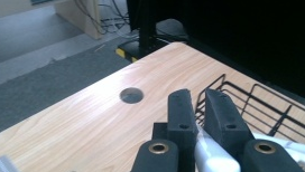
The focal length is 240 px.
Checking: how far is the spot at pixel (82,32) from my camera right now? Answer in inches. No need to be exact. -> approximately 75 in
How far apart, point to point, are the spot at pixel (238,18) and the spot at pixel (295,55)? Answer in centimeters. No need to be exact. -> approximately 37 cm
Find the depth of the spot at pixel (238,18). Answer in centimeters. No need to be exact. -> approximately 137 cm
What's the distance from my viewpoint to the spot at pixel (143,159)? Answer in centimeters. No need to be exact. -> approximately 7 cm
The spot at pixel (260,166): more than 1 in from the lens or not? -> yep
